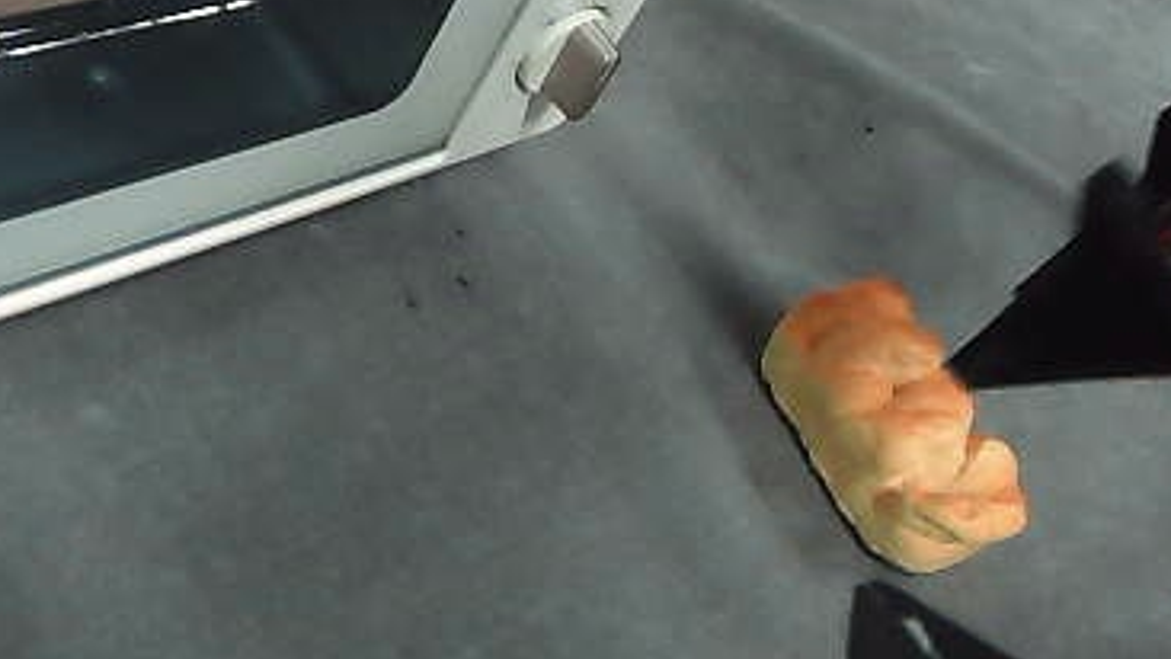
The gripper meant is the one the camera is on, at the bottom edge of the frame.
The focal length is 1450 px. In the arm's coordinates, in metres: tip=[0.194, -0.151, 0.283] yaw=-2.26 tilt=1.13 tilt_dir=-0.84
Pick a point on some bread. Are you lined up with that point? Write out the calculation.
Bread: pixel (897, 423)
Going straight down, the gripper lands: below the image
Offset right in the image ≈ 0.239 m
Offset up in the image ≈ 0.236 m
Image right, in the arm's axes = (cos(yaw), sin(yaw)) = (cos(-2.26), sin(-2.26)) = (-0.636, -0.772)
Image up, in the arm's axes = (-sin(yaw), cos(yaw)) = (0.772, -0.636)
Move = offset right · image right + offset up · image up = 0.239 · (-0.636, -0.772) + 0.236 · (0.772, -0.636) = (0.030, -0.335) m
Target = tip + move = (0.194, -0.151) + (0.030, -0.335) = (0.224, -0.486) m
Length of the move = √(0.030² + (-0.335)²) = 0.336 m
Lined up (within 0.02 m)? 0.336 ≥ 0.02, so no
